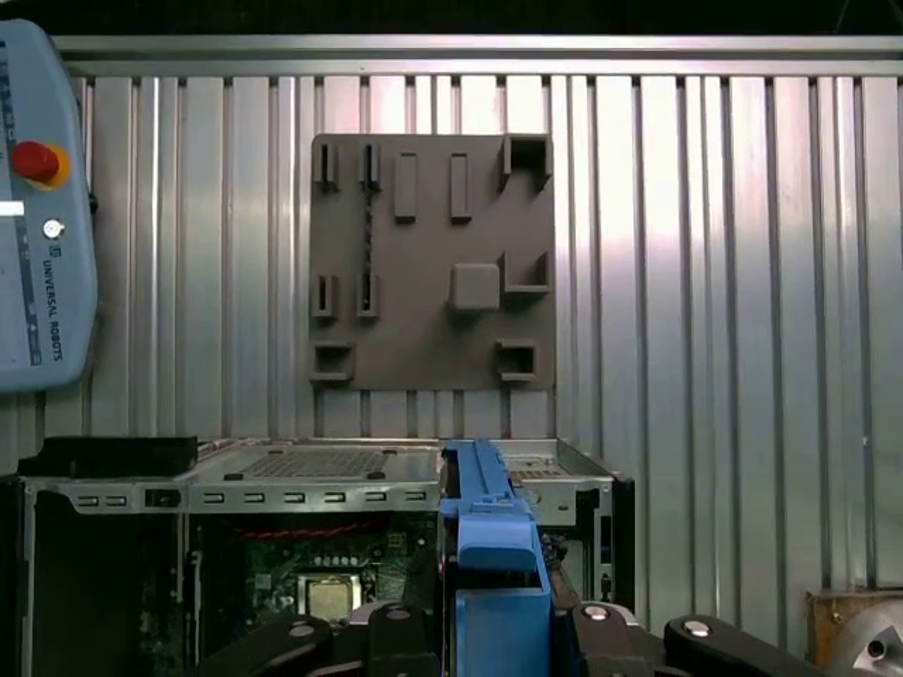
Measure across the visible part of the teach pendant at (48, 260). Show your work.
Physical size ~ 28.1 cm
Edge pixels: (48, 37), (48, 387)
Apparent size = 387 - 37 = 350 px
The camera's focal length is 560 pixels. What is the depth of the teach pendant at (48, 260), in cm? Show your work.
Depth = focal length * physical size / apparent size = 560 * 28.1 / 350 = 45.0 cm
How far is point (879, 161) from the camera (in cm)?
48.9
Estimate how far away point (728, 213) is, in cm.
48.5
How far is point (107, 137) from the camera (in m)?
0.478
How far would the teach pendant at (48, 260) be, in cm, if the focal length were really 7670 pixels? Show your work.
Depth = focal length * physical size / apparent size = 7670 * 28.1 / 350 = 615.8 cm
